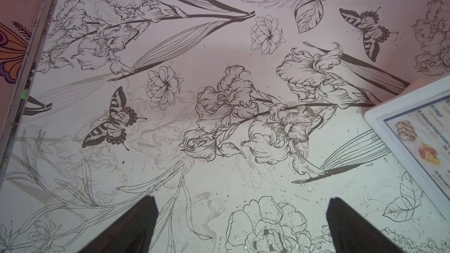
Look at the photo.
(1) How far left/right must the TCP travel to sit in line with the DIM SUM INN menu? Round it.
Solution: right 8 inches
(2) How far is the DIM SUM INN menu in front of your fingers, counting only the gripper's forward direction? Round it.
Solution: 3 inches
